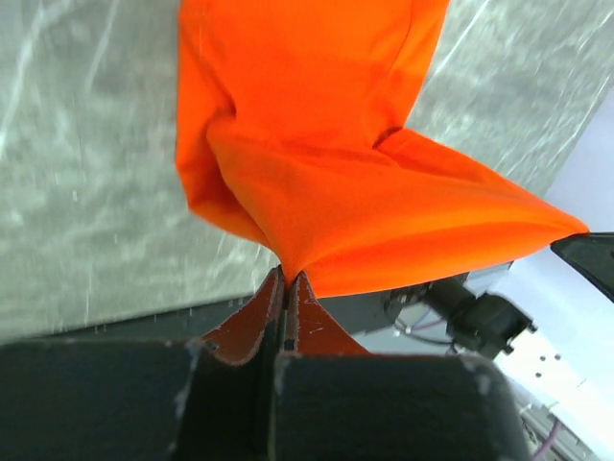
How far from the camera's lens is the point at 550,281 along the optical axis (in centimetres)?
73.4

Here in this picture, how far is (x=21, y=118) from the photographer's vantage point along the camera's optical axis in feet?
0.675

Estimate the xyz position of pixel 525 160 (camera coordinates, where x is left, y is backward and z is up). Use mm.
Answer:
(-337, -571, 110)

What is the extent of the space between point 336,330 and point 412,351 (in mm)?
706

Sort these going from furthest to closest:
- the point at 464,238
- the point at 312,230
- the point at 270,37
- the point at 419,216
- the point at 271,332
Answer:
the point at 270,37 > the point at 464,238 > the point at 419,216 > the point at 312,230 > the point at 271,332

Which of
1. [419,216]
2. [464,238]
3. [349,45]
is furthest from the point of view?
[349,45]

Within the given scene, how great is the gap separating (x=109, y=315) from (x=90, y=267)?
54mm

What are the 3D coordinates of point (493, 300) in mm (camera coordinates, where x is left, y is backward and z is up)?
(-264, -524, -94)

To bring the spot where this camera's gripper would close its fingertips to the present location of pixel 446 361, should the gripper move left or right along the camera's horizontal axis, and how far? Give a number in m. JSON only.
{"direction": "right", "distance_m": 0.018}

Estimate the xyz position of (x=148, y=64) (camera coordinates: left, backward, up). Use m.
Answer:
(0.095, -0.225, 0.101)

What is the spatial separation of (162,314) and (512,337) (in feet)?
1.435

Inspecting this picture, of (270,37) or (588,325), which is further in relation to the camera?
(588,325)

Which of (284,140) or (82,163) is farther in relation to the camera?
(284,140)

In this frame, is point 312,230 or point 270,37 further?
point 270,37

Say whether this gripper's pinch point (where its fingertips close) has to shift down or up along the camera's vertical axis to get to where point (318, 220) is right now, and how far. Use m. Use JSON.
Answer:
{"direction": "up", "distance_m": 0.023}

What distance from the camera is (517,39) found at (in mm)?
402

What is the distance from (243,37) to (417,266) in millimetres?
180

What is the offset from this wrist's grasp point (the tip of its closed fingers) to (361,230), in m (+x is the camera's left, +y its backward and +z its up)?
(-0.033, -0.032, 0.019)

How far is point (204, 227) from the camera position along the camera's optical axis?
31.3 centimetres

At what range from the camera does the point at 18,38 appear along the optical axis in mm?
188

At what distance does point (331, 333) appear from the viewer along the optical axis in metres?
0.084

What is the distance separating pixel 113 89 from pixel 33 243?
0.115 metres

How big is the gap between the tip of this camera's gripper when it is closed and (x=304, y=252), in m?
0.014

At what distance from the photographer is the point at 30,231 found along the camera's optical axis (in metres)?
0.240

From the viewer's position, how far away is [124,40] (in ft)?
0.695

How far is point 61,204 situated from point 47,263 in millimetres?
48

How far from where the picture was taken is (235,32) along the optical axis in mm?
237
